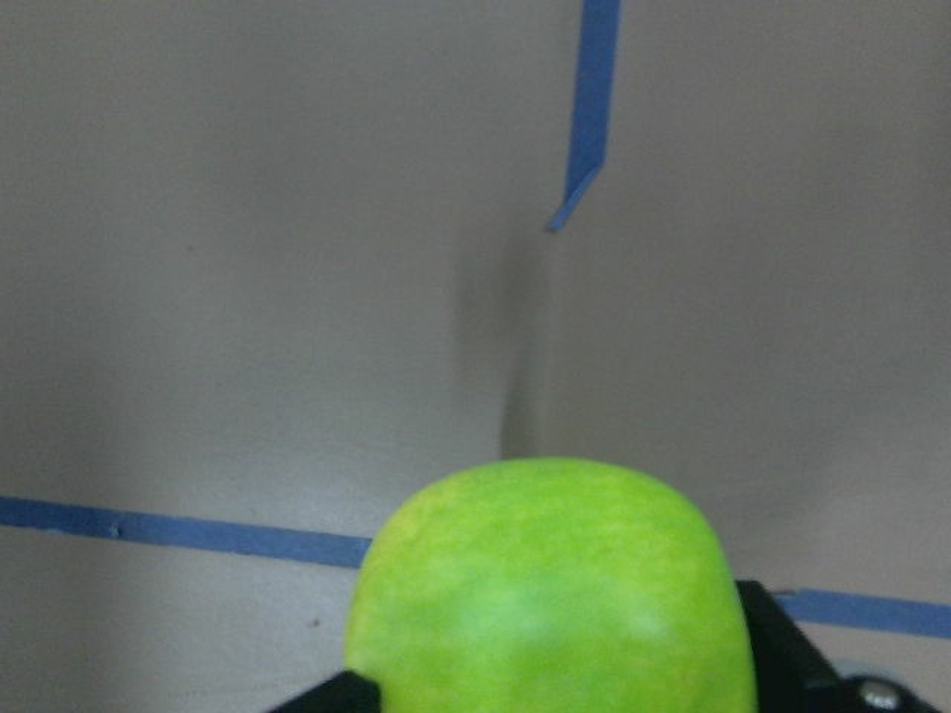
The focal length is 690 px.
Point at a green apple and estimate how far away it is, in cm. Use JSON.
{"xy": [532, 585], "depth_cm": 13.5}
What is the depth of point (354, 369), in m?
0.233
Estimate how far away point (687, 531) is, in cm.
14.5
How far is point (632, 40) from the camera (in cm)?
20.9
